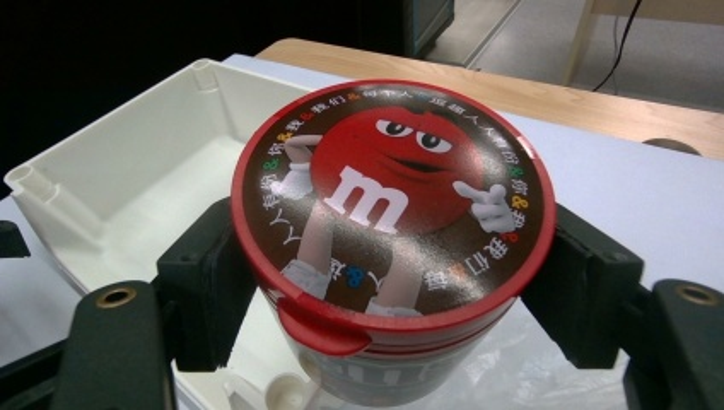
Question: is the spot at 277,87 more distant from the lens than the spot at 460,236
Answer: Yep

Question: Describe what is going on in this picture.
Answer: A round container with a red-rimmed lid showing a red M&M's character is positioned between two black gripper fingers. Behind it is an open white plastic bin on a pale tabletop, with a wooden surface further back. Some clear, crinkled plastic and a small white scoop-like item can be seen below.

Question: Estimate how far from the lens the tub seen at 393,205 is.
Answer: 0.08 meters

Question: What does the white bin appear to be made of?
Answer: Hard plastic

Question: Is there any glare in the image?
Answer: Yes, light reflects off the shiny printed lid, mostly near its upper right edge.

